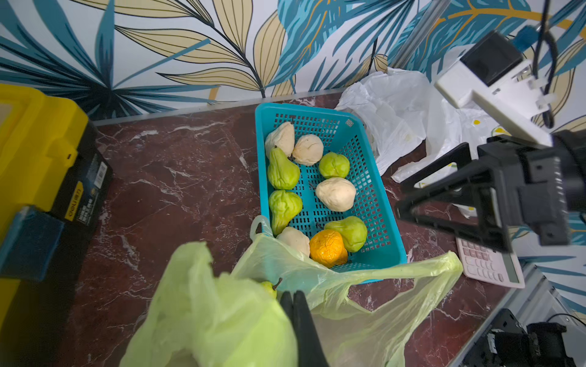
Say which is more distant from the camera: the surface at (298, 59) or the surface at (275, 142).
The surface at (298, 59)
Which of the surface at (402, 30) and the surface at (93, 68) is at the greater distance from the camera?
The surface at (402, 30)
The surface at (128, 257) and the surface at (187, 120): which of them is farther from the lens?
The surface at (187, 120)
Measure the straight-line distance from the surface at (56, 81) to the surface at (187, 120).
21.7 cm
Camera-to-surface at (56, 81) range?
37.0 cm
